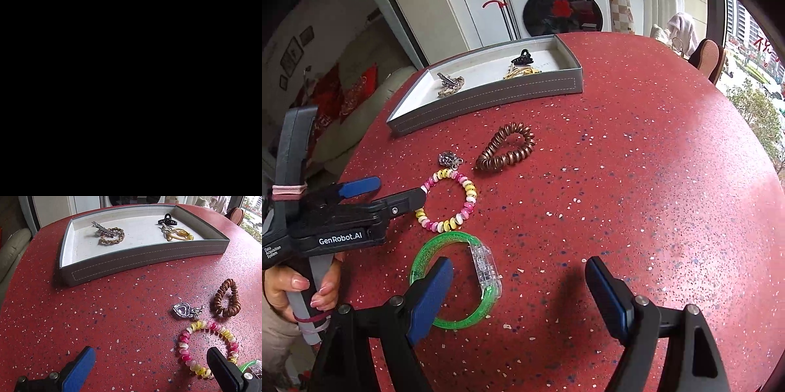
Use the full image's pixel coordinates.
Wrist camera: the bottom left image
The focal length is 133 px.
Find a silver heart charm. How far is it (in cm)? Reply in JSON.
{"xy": [185, 310], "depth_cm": 14.6}
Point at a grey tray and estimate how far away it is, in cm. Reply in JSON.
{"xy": [140, 259], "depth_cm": 17.0}
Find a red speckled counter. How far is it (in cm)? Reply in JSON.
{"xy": [110, 317], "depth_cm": 14.1}
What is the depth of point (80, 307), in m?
0.14
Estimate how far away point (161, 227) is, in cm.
25.6
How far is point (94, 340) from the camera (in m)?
0.13
